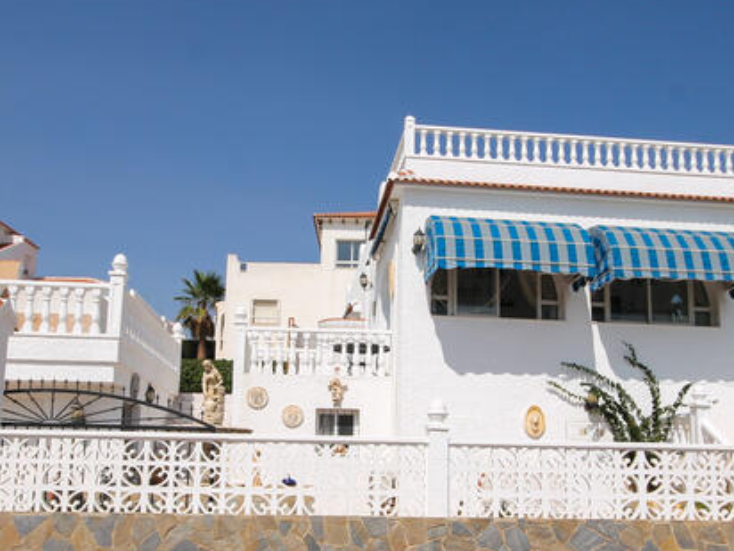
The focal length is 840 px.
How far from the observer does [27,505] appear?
945cm

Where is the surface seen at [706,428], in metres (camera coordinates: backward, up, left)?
(-15.00, -2.71, -5.98)

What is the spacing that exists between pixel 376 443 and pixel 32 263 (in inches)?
1187

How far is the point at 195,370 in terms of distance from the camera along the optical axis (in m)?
32.8

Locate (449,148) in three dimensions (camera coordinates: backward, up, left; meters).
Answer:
(-17.11, 2.53, -1.65)

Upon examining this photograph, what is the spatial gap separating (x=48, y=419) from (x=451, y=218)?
8063 millimetres

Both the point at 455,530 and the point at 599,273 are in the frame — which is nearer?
the point at 455,530

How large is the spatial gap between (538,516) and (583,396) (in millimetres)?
6474

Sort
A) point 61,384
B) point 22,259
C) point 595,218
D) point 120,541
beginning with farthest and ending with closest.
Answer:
point 22,259 → point 595,218 → point 61,384 → point 120,541

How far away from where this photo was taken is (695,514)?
33.2 ft

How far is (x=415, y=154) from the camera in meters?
16.9

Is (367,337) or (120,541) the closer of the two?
(120,541)

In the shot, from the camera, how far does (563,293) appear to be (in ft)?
54.8

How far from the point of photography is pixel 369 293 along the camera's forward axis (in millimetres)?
22634

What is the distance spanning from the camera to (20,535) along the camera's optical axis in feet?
30.1

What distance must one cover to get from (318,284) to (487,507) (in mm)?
28437

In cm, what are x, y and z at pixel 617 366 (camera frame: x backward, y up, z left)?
(-1638, -176, -482)

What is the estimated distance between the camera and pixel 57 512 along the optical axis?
930 centimetres

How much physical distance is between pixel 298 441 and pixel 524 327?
7.55 m

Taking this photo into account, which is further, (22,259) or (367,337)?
(22,259)

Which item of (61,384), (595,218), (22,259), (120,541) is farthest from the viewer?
(22,259)

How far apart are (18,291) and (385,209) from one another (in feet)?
25.9

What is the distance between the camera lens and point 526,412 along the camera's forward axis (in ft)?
52.3
